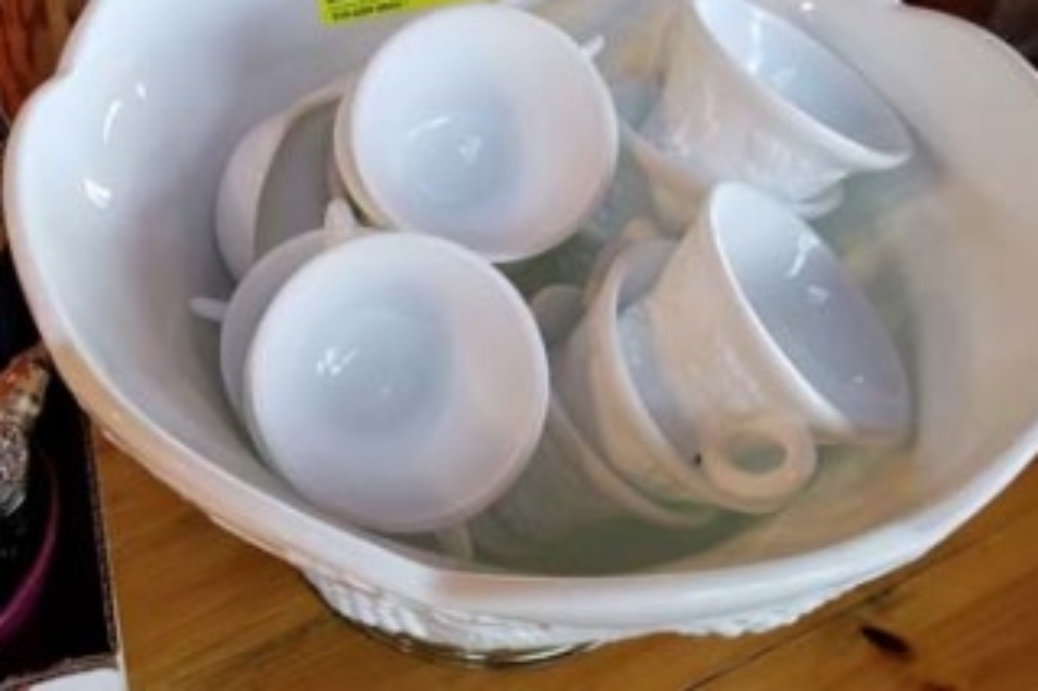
> How far are the spot at column 481, row 413 and the milk glass punch cup seen at column 397, row 381 from each other (cm)? No need to be exact.
3 cm.
> Tell me which of the spot at column 530, row 241 and the spot at column 835, row 562 is more distant from the lens.
The spot at column 530, row 241.
> does the camera sit more than 50 cm from the milk glass punch cup seen at column 397, row 381
Yes or no?
Yes.
> How far away from the viewer does the spot at column 481, row 413 sit (cm)? No need to be exact.
64 cm.
> From this vantage point, how far off is the spot at column 608, row 514 (cm)? No need to be exact.
64 cm.
